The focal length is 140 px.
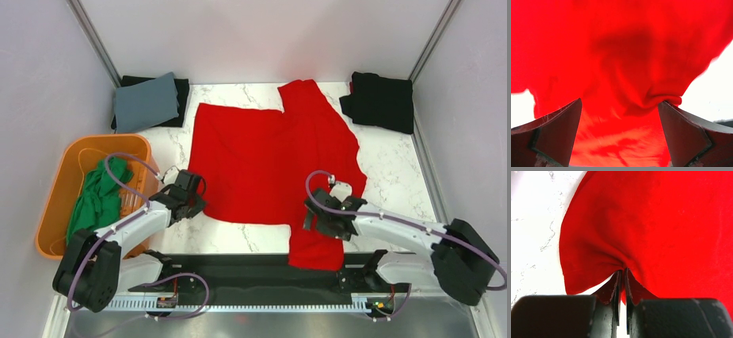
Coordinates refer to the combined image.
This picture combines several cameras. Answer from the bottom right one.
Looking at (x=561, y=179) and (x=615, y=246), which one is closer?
(x=561, y=179)

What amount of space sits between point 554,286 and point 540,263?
0.090ft

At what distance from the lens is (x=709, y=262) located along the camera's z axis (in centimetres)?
18.6

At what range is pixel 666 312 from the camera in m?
0.031

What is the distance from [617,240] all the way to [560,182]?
0.066 metres

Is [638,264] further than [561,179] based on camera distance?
Yes

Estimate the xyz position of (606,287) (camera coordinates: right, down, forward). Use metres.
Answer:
(-0.011, 0.022, 0.091)

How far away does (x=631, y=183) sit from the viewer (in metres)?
0.119

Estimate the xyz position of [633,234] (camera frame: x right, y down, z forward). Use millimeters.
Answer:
(10, -21, 138)

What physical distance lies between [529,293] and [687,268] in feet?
0.606

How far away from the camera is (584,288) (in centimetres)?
14.4

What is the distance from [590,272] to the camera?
0.140 metres

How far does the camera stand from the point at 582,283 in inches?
5.56

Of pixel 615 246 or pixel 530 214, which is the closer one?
pixel 530 214

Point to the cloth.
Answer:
[649, 226]

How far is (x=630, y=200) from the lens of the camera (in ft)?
0.410

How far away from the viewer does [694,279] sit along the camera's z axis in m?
0.191

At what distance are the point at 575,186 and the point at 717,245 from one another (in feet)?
0.599
